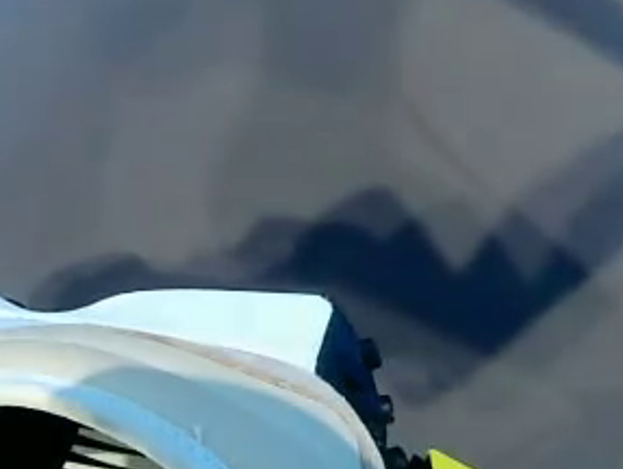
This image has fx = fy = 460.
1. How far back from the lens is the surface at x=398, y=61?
around 39.7 cm
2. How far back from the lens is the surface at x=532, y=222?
around 38.1 cm
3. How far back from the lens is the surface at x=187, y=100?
around 40.1 cm
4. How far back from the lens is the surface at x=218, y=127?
around 39.7 cm
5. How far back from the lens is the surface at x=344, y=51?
around 39.9 cm
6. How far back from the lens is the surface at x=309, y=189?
around 39.0 cm
